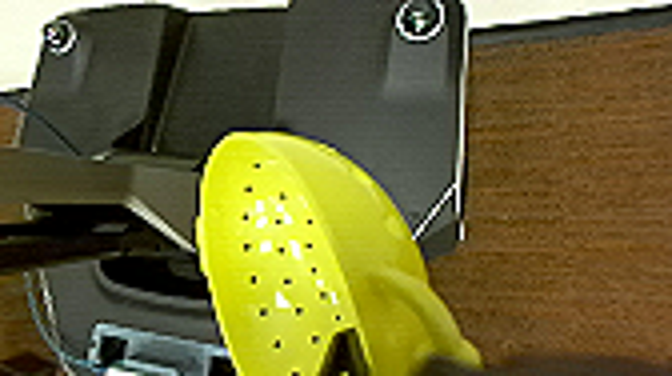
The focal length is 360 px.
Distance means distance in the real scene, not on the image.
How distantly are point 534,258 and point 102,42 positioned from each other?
0.78 meters

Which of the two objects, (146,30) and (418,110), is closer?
(418,110)

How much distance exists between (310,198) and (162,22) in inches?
21.06

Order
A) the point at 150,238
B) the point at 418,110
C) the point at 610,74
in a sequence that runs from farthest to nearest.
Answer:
1. the point at 610,74
2. the point at 418,110
3. the point at 150,238

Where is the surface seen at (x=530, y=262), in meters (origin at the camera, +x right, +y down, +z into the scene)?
(0.341, 0.130, 0.633)

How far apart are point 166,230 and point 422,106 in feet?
0.98

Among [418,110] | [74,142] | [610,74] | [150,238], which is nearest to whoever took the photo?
[150,238]

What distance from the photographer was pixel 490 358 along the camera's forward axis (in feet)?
2.05

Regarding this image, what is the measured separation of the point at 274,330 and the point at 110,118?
46.9 cm

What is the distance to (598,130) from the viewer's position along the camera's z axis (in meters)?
0.64

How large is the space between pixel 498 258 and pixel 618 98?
1.160 ft

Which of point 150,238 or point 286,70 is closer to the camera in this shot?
point 150,238

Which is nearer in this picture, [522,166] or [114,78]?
[114,78]

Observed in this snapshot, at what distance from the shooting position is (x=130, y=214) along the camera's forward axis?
286 mm

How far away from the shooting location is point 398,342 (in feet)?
0.37

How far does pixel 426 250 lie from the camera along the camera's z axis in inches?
15.71

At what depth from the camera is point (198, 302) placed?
430 millimetres

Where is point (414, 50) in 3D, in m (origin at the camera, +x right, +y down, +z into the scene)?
(0.094, -0.165, 0.430)

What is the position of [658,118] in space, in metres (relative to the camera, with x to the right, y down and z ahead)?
(0.538, -0.117, 0.601)

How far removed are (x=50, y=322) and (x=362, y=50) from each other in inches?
20.97

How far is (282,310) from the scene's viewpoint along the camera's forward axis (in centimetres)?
20.7

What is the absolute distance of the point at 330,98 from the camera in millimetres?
445

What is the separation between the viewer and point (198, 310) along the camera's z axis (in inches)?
16.97
